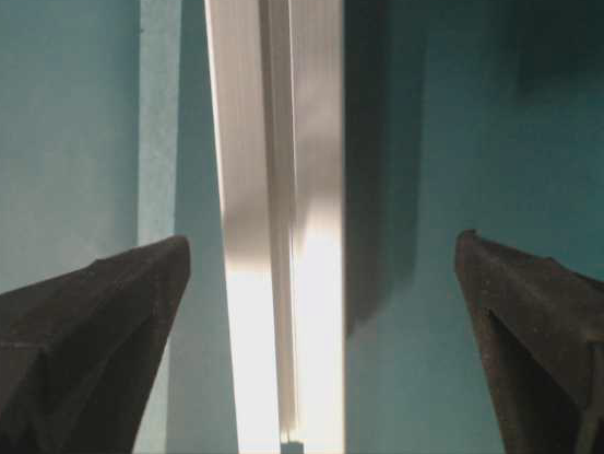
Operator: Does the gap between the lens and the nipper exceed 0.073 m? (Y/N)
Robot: Not visible.
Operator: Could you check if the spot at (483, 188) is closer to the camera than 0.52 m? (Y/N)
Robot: Y.
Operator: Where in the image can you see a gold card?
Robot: Gold card not found.
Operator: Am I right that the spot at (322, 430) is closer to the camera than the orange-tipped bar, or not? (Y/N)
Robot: Orange-tipped bar not found.
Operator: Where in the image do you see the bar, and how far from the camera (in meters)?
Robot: (280, 218), 0.172 m
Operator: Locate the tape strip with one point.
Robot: (160, 99)
